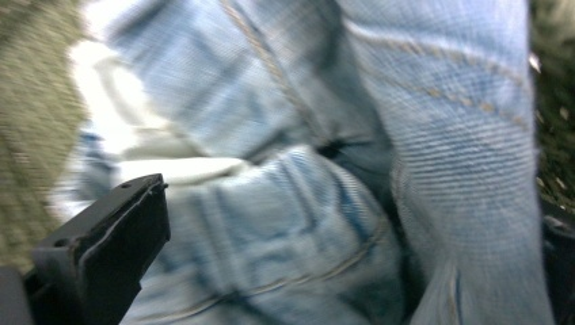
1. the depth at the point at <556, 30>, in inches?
6.4 inches
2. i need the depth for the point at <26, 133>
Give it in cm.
23.4 centimetres
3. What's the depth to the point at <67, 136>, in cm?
23.1 centimetres
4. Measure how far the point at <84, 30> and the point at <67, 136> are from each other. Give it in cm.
8.4 centimetres
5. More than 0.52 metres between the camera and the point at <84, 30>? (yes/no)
no
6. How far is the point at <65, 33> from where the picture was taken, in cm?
23.3 centimetres
